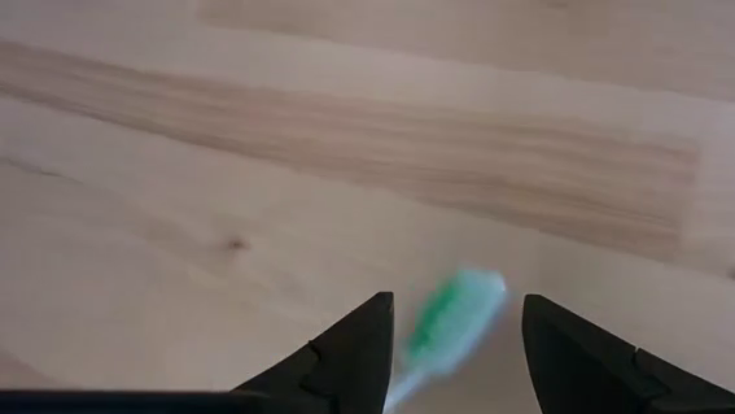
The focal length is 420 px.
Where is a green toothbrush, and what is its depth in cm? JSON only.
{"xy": [447, 326], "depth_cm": 12.2}
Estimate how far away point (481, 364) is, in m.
0.118
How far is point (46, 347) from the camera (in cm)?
15.9
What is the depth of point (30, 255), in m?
0.171
